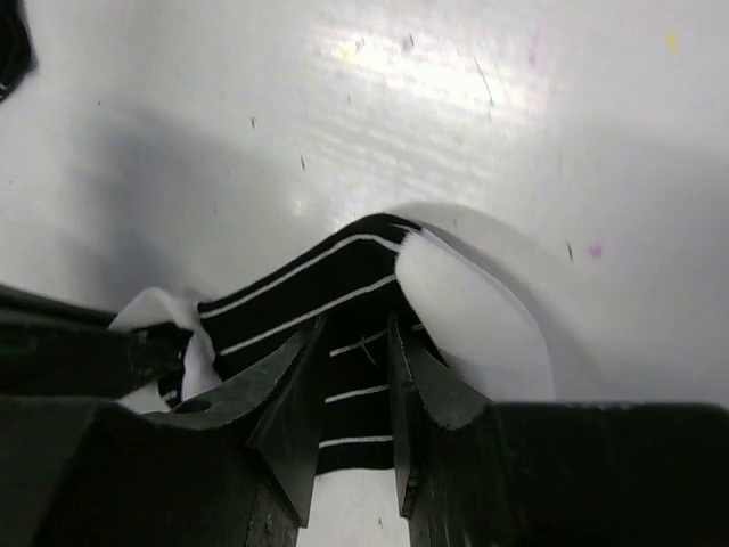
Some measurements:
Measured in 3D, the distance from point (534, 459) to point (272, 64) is 15.7 centimeters.
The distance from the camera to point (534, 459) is 3.1 centimeters.
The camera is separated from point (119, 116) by 19.3 centimeters.
